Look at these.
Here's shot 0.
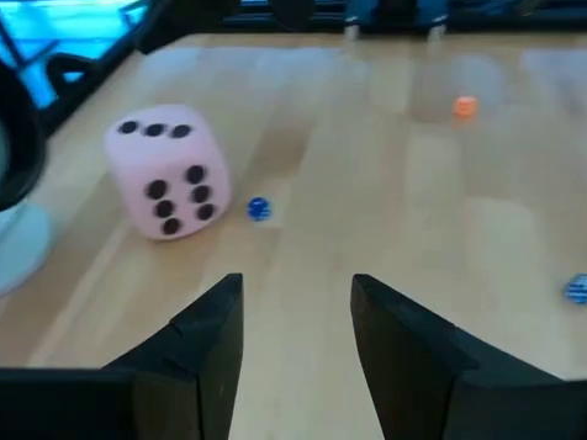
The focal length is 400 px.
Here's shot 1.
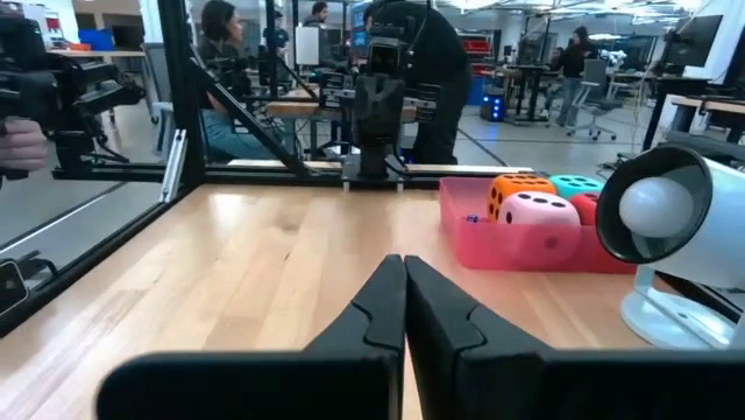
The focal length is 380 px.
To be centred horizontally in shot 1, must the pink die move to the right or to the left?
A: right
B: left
B
